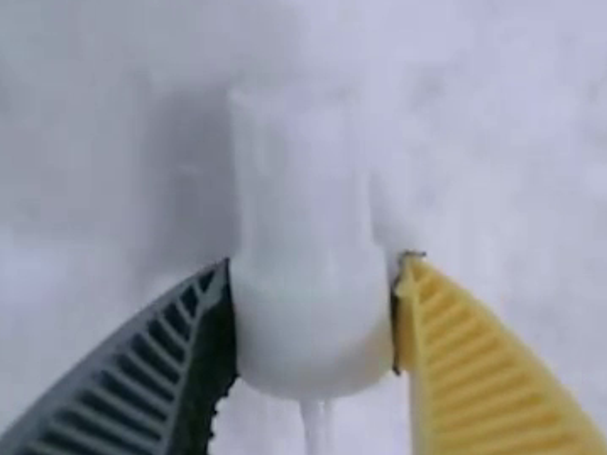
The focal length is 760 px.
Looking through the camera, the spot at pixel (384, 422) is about 141 millimeters away.
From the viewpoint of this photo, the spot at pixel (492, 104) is 119 millimeters away.
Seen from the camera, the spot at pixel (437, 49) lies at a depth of 116 millimeters.
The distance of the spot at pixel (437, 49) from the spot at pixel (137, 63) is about 46 millimeters.
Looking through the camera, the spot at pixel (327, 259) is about 109 millimeters away.
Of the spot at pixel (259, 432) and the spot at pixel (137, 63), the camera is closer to the spot at pixel (137, 63).
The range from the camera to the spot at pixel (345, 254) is 110 millimeters.
